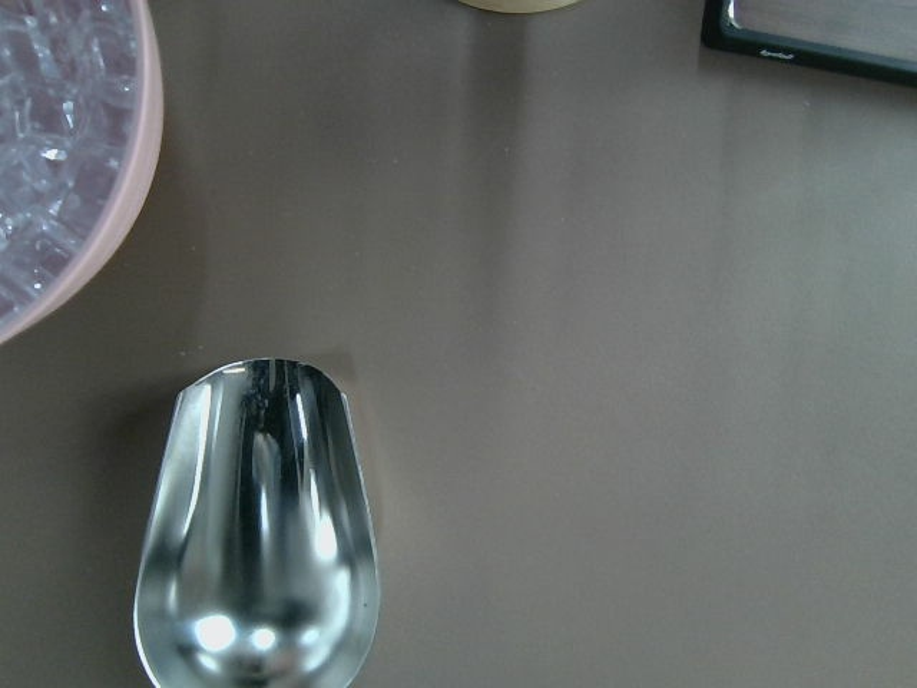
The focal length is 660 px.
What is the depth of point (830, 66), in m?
0.308
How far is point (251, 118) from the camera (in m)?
0.287
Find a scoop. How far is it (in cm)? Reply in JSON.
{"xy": [260, 579], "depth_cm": 27.4}
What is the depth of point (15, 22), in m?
0.237
